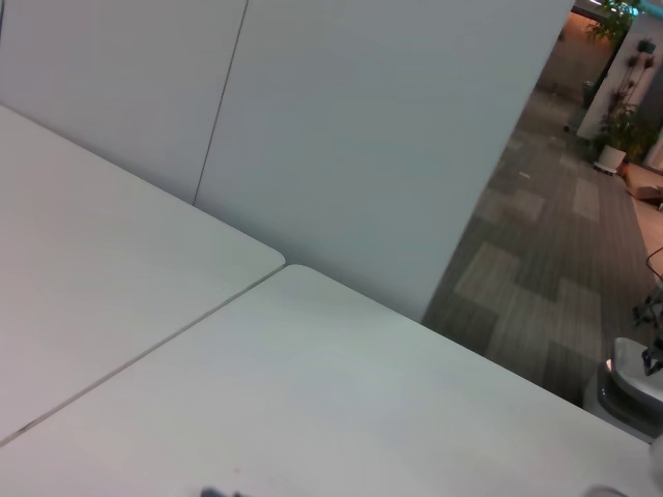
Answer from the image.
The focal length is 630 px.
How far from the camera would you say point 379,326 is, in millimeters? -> 801 millimeters
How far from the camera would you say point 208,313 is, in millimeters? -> 704 millimeters
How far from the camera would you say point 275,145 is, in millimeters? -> 881 millimeters
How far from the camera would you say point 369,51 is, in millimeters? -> 792 millimeters
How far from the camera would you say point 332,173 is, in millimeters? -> 862 millimeters
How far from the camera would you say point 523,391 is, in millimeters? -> 772 millimeters
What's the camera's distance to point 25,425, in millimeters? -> 484 millimeters
